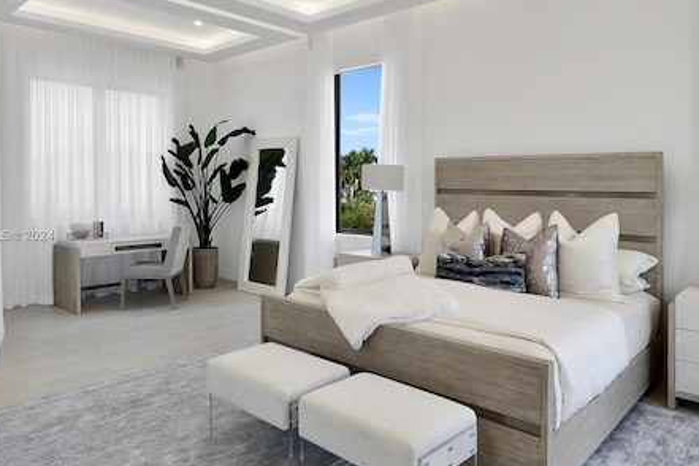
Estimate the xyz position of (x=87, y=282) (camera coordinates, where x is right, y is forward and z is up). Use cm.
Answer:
(-297, 616, -57)

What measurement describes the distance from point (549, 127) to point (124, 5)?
13.4 ft

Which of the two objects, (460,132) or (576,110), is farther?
(460,132)

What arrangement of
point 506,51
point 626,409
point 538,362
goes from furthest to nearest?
point 506,51 → point 626,409 → point 538,362

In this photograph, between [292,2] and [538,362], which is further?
[292,2]

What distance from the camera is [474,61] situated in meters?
4.43

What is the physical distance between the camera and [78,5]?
5.23 m

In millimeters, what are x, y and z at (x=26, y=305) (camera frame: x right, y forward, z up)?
(-3358, 5638, -750)

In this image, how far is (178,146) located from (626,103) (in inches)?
190

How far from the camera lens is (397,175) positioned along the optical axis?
4.63 meters

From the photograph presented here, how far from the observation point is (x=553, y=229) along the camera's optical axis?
3.34 m

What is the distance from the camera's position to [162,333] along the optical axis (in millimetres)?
4627

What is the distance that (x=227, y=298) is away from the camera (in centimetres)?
603

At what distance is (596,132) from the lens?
3.76 m

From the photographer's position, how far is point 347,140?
5817 millimetres

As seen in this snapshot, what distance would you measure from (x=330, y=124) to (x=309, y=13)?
3.58 ft

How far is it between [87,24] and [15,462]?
4586 mm

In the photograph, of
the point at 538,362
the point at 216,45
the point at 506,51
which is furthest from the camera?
the point at 216,45

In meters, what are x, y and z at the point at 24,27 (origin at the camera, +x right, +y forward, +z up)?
(-3.31, 5.55, 2.09)

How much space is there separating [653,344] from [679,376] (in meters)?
0.30

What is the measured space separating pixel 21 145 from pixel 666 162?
582cm

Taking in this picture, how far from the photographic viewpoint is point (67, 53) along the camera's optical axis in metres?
5.82

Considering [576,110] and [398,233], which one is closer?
[576,110]
